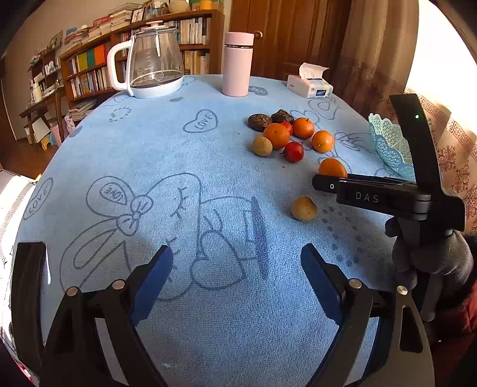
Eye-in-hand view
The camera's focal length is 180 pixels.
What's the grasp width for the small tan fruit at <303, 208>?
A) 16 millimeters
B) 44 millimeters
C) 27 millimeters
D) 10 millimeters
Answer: C
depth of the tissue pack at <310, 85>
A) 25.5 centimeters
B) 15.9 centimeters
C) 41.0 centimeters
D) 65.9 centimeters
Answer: C
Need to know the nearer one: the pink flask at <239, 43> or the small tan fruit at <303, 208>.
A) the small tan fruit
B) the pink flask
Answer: A
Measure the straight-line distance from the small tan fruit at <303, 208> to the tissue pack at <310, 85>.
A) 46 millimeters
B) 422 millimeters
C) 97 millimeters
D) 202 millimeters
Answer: B
